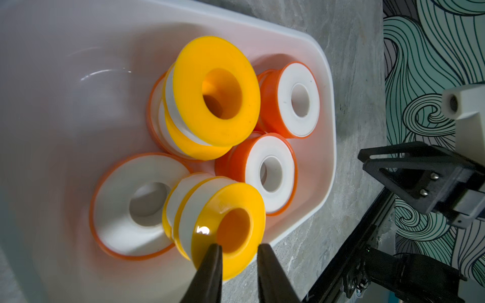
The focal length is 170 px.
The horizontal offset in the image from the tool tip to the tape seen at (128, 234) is 0.08 m left.
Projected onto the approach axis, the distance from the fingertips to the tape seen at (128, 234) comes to 0.02 m.
